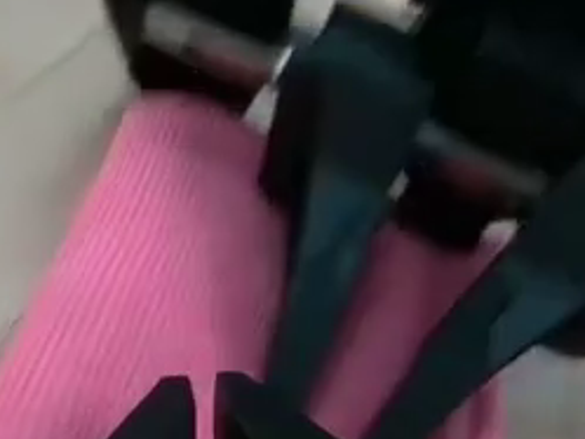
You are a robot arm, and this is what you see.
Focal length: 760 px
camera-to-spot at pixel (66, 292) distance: 15.3 cm.
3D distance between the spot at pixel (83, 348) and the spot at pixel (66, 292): 1.5 cm.
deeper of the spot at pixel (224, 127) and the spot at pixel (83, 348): The spot at pixel (224, 127).
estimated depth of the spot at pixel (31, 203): 17.9 cm.
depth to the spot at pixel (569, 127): 17.5 cm.
